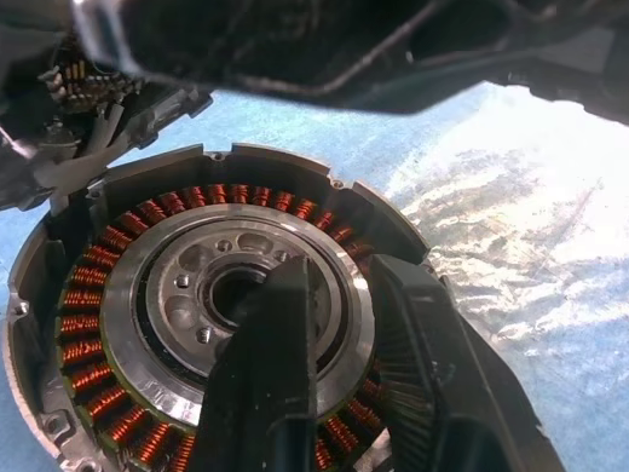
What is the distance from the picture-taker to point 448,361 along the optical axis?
0.063 m

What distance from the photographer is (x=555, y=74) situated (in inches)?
2.57

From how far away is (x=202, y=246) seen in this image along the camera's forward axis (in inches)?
4.12

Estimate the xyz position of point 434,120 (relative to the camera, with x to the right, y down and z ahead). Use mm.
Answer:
(58, -56, 230)

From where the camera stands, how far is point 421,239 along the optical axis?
0.367 ft

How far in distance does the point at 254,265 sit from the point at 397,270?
3.3cm

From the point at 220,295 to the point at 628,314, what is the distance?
0.153 meters

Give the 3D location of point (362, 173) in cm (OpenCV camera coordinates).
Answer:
(1.9, -2.5, 19.1)

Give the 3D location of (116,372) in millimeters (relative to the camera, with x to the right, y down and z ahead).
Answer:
(-37, 25, 87)

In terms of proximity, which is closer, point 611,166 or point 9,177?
point 9,177

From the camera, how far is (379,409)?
0.087 metres

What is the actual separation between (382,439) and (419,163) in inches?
5.57

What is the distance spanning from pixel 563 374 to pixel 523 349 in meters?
0.013

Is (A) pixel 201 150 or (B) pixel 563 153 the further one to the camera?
(B) pixel 563 153

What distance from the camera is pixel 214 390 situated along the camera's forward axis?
0.061 meters

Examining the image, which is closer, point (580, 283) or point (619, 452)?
point (619, 452)

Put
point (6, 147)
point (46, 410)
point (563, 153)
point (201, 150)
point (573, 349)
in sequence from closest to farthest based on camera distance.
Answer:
point (6, 147), point (46, 410), point (201, 150), point (573, 349), point (563, 153)

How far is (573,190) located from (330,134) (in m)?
0.113

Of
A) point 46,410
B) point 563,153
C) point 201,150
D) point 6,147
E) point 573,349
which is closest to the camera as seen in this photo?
point 6,147

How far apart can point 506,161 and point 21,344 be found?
0.204 m

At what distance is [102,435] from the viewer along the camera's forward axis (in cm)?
7.9

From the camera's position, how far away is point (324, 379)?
3.51 inches

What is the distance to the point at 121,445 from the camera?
7.9cm
